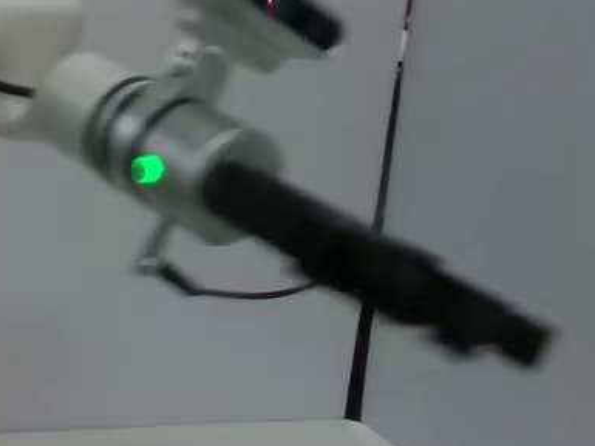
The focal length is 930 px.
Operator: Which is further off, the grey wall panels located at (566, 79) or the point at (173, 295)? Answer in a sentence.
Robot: I'd go with the point at (173, 295).
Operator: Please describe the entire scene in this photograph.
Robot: A light-coloured robotic arm with a dark gripper attachment extends diagonally across the view, and a small green light glows on its side. Behind it are plain grey panels separated by a dark, nearly vertical gap. The arm appears blurred, and a pale surface is visible along the bottom edge.
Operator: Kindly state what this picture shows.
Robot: The picture shows a blurred robotic arm with a dark end attachment in front of plain grey panels.
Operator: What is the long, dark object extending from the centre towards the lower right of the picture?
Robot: It is the dark gripper attachment at the end of a robotic arm.
